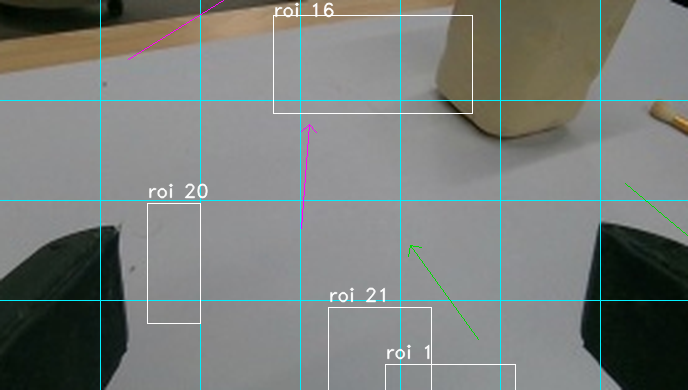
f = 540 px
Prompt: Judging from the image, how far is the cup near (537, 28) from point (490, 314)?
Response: Somewhere around 16 cm.

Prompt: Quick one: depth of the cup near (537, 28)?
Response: I'd say 31 cm.

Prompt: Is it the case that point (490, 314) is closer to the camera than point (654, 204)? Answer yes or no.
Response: yes

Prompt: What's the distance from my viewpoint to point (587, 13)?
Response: It's about 32 cm away.

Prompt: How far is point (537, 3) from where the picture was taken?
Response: 31 cm from the camera.

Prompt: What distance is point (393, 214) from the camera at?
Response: Roughly 30 cm.

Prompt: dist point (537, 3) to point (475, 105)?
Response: 8 cm

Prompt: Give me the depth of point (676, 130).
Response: Around 41 cm.

